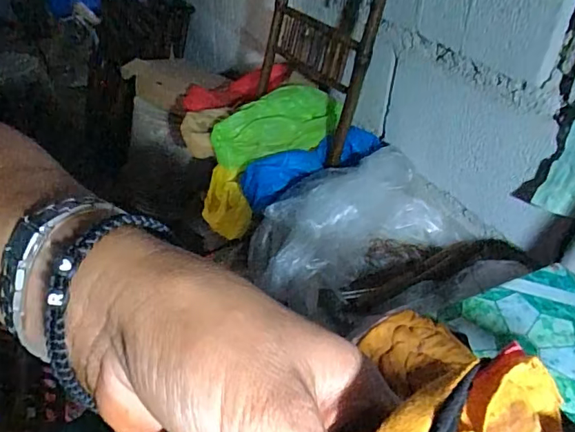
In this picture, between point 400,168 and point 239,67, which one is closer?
point 400,168

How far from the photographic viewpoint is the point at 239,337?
0.421 ft

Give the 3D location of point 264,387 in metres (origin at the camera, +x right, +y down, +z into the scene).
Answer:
(-0.006, 0.043, 0.121)

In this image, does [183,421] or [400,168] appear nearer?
[183,421]

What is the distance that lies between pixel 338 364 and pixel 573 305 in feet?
1.515

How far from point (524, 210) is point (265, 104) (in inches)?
19.23

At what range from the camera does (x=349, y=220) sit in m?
0.698

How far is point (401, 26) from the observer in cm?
81.2

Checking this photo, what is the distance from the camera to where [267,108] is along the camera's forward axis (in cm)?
91.3

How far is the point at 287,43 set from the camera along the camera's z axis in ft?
3.083

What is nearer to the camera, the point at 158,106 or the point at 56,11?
the point at 158,106

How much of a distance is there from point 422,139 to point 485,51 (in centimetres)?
20.3

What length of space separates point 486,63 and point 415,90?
173 millimetres

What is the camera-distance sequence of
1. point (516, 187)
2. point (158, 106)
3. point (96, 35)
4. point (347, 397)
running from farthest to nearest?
point (96, 35), point (158, 106), point (516, 187), point (347, 397)

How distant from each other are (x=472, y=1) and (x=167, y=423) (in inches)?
27.90

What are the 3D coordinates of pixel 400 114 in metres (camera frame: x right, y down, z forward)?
(0.210, -0.188, 0.890)

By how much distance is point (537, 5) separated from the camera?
591 mm

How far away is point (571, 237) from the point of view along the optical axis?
639mm

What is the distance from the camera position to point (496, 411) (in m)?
0.142

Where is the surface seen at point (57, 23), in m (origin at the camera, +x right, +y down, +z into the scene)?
(-1.203, -1.005, 2.512)

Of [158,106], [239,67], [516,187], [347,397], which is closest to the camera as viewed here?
[347,397]

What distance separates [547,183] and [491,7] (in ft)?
0.815

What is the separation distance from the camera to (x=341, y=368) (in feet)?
0.493
